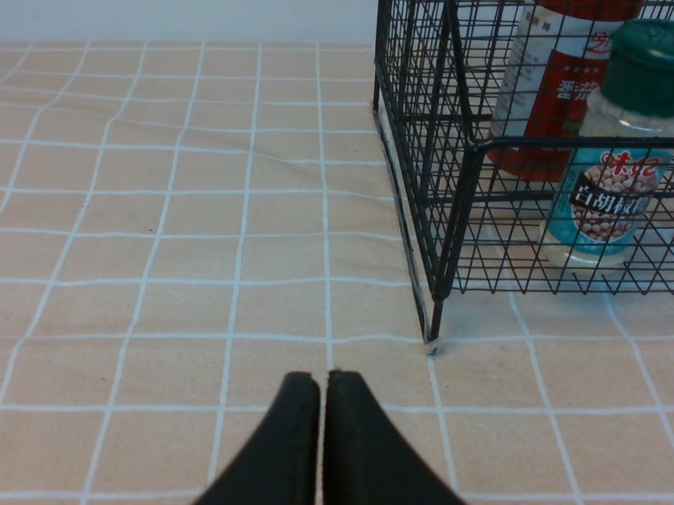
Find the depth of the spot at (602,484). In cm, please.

~25.5 cm.

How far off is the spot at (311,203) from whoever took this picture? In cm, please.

~38.5 cm.

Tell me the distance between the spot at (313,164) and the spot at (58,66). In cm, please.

~24.8 cm.

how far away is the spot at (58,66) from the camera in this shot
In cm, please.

~51.1 cm.

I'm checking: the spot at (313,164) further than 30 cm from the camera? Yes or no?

Yes.

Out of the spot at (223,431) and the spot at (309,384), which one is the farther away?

The spot at (223,431).

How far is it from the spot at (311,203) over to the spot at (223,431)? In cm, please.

~16.5 cm.

